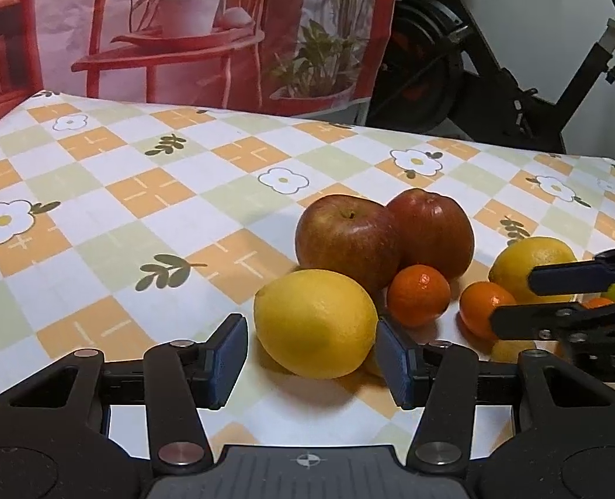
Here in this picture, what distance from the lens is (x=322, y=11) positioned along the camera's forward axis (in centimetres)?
101.5

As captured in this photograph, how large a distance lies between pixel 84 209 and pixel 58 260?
5.9 cm

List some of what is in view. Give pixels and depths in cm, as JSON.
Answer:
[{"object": "checkered tablecloth", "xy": [96, 201], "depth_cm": 31.7}, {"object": "yellow lemon", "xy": [315, 324], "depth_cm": 20.1}, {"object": "exercise bike", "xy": [471, 35], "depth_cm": 116.8}]

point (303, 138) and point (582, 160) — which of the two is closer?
point (303, 138)

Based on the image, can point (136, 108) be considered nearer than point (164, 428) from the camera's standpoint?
No

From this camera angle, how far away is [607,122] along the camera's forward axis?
47.28 inches

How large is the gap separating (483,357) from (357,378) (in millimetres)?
86

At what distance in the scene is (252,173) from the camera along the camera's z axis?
0.38m

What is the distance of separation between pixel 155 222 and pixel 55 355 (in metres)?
0.13

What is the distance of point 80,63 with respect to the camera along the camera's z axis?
0.65 m

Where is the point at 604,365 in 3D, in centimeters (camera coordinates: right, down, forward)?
(11.8, 4.8, 14.0)

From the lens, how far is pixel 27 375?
0.20 meters

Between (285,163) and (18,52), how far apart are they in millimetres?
529

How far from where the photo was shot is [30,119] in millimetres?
408

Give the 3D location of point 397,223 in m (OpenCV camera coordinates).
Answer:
(0.056, -0.016, 0.271)

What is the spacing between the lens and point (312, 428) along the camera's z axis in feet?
0.68

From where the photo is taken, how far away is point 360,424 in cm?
21.2

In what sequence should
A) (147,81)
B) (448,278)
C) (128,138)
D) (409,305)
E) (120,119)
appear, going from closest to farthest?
(409,305) → (448,278) → (128,138) → (120,119) → (147,81)
